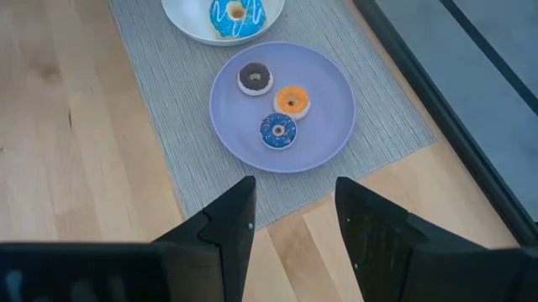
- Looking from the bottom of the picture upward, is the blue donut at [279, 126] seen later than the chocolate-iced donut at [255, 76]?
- no
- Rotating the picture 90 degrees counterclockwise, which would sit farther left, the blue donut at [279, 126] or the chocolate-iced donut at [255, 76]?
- the chocolate-iced donut
